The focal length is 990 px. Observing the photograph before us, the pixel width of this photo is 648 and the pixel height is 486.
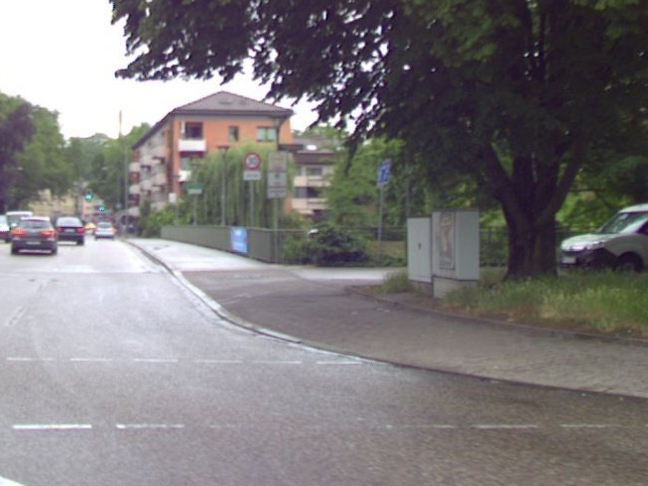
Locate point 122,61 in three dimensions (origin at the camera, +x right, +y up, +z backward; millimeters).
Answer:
(-3391, 2966, -16329)

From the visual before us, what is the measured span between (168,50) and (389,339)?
21.9ft

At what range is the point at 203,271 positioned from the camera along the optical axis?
79.1ft

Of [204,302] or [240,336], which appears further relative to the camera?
[204,302]

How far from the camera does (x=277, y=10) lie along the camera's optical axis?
1801 cm

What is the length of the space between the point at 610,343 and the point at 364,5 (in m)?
10.2

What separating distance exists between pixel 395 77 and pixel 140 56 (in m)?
4.61

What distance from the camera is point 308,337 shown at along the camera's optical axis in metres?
12.3

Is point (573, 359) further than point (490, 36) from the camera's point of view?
No

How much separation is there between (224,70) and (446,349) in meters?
7.43

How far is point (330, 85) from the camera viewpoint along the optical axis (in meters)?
21.3

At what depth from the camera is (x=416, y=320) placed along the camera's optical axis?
1402 centimetres

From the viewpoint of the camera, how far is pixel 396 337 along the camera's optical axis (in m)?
12.5

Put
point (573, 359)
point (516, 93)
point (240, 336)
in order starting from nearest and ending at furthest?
point (573, 359)
point (240, 336)
point (516, 93)

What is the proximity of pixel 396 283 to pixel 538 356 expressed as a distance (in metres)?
7.67

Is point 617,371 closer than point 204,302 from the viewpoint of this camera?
Yes

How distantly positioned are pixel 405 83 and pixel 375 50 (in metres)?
0.92

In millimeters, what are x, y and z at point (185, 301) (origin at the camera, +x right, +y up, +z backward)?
(-2329, -950, -16510)

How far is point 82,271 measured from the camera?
22.7m

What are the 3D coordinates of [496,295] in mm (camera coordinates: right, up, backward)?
(2353, -704, -14845)

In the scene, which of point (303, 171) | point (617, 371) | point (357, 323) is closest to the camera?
point (617, 371)

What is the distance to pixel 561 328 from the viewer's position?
13044 millimetres

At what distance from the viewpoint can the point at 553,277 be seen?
15942mm
